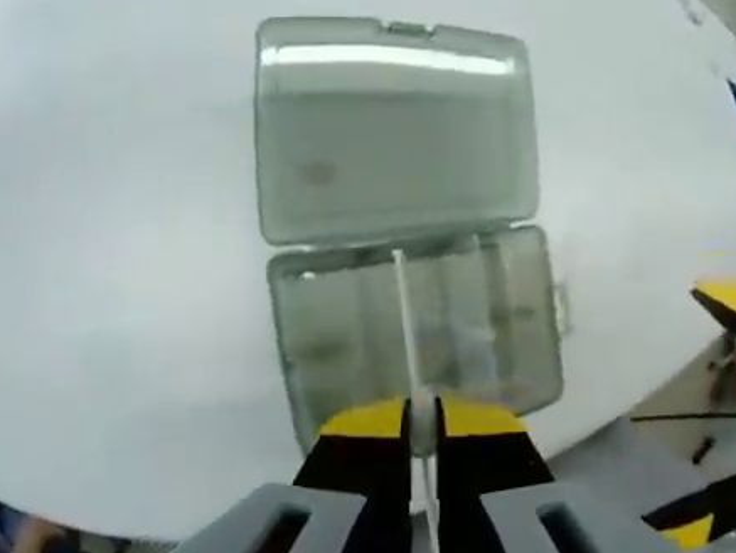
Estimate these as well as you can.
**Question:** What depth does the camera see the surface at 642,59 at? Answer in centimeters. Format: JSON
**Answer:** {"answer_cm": 31.7}

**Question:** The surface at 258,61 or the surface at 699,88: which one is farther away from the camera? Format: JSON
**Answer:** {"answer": "surface at 699,88"}

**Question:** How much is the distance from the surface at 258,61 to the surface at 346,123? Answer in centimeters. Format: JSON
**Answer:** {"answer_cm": 5.8}

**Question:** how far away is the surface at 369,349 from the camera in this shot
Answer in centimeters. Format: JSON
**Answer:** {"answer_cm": 22.4}

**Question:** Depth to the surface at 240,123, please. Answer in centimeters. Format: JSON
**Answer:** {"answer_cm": 21.3}

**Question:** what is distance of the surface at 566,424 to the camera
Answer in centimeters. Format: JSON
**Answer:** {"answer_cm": 25.8}

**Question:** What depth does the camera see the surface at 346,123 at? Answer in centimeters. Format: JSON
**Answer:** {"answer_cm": 17.7}

